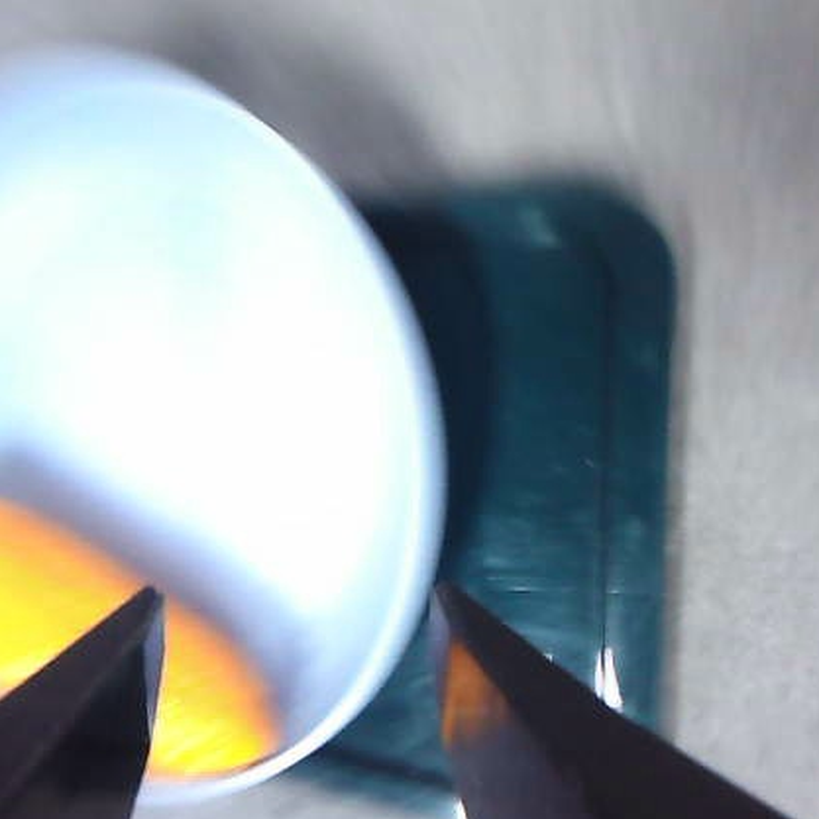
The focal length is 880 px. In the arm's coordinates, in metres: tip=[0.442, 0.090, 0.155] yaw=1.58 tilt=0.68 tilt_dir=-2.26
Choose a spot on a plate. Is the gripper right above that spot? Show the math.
Plate: pixel (144, 327)
Where the gripper would land: (541, 539)
Offset right in the image ≈ -0.120 m
Offset up in the image ≈ 0.059 m
Image right, in the arm's axes = (cos(yaw), sin(yaw)) = (cos(1.58), sin(1.58)) = (-0.009, 1.000)
Image up, in the arm's axes = (-sin(yaw), cos(yaw)) = (-1.000, -0.009)
Move = offset right * image right + offset up * image up = -0.120 * (-0.009, 1.000) + 0.059 * (-1.000, -0.009) = (-0.058, -0.121) m
New position = tip + move = (0.442, 0.090) + (-0.058, -0.121) = (0.384, -0.031) m
Distance to move = sqrt((-0.058)^2 + (-0.121)^2) = 0.134 m
Lined up (within 0.02 m)? 0.134 >= 0.02, so no
